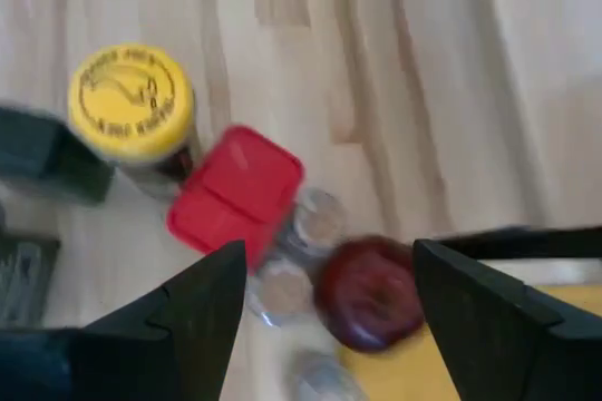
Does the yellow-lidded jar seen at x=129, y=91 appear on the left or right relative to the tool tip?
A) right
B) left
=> B)
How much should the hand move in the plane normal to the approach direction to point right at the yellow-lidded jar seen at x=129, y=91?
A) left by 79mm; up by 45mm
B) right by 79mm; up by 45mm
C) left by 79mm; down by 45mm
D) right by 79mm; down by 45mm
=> A)
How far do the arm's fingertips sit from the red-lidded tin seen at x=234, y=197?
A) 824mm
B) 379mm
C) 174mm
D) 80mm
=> D)
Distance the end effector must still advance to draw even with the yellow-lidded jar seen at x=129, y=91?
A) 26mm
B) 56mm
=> B)
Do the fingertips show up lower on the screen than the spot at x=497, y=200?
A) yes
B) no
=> A)
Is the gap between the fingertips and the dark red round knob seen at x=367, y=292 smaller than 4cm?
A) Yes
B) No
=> B)
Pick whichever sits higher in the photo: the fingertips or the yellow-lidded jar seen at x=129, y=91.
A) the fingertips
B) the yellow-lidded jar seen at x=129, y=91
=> B)
